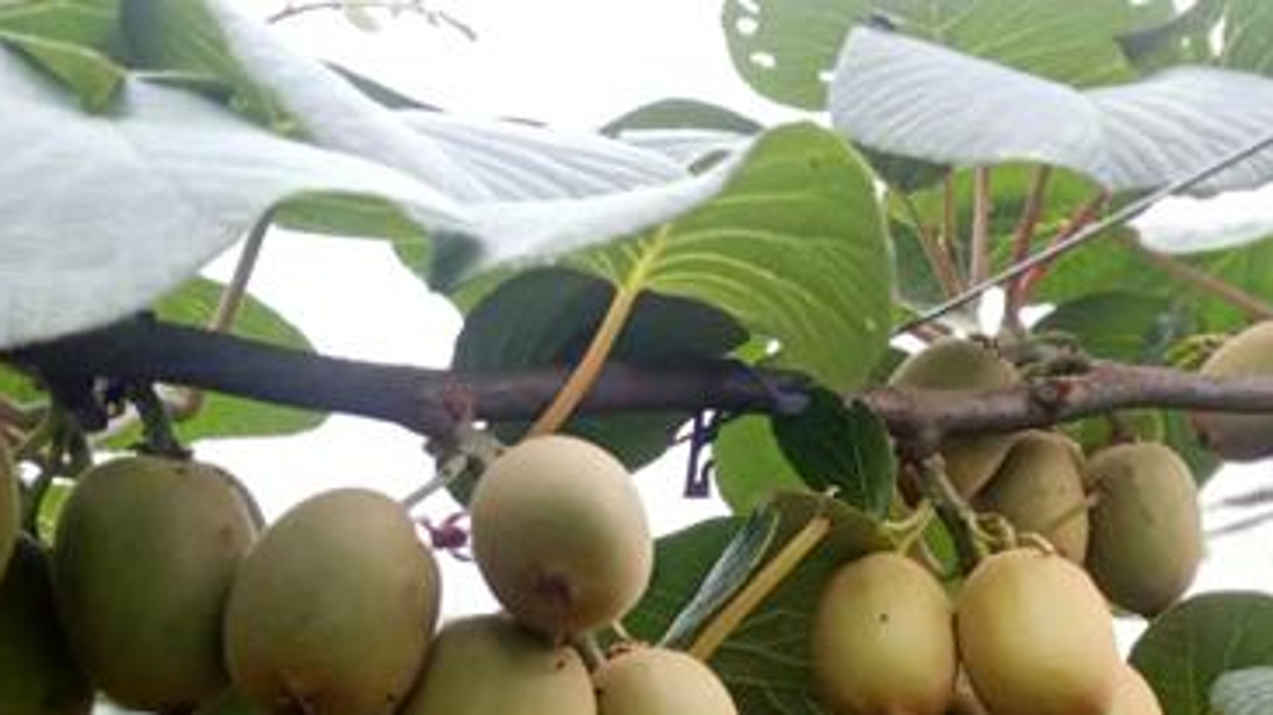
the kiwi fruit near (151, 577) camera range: 35.0 in
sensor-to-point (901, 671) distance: 38.3 in
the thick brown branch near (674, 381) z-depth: 40.0 in
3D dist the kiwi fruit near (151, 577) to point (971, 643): 8.9 in
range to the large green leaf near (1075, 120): 40.1 in
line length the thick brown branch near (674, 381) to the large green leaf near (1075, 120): 5.5 in
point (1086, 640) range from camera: 38.3 in
